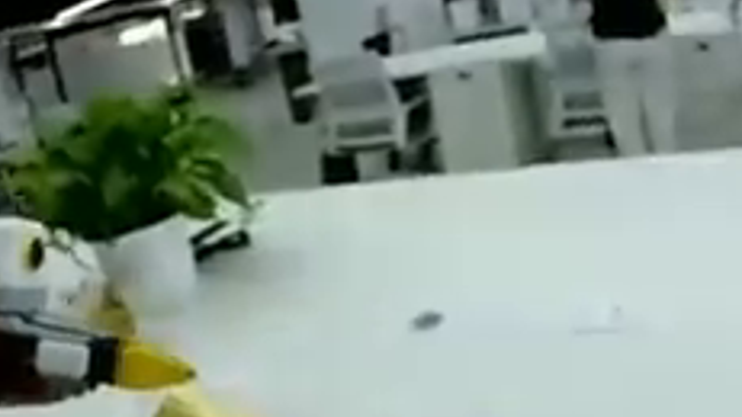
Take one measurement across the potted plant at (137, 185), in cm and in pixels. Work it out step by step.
Real size: about 24.8 cm
Edges: (89, 239), (204, 113)
Apparent size = sqrt((204 - 89)^2 + (239 - 113)^2) = 171 px
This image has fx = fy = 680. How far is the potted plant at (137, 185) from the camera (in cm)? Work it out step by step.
Depth = focal length * real size / apparent size = 680 * 24.8 / 171 = 98.6 cm
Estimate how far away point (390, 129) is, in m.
3.650
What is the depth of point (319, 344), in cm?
76.4
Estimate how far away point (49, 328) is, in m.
0.413
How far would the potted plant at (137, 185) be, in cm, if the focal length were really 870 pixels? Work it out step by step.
Depth = focal length * real size / apparent size = 870 * 24.8 / 171 = 126.2 cm
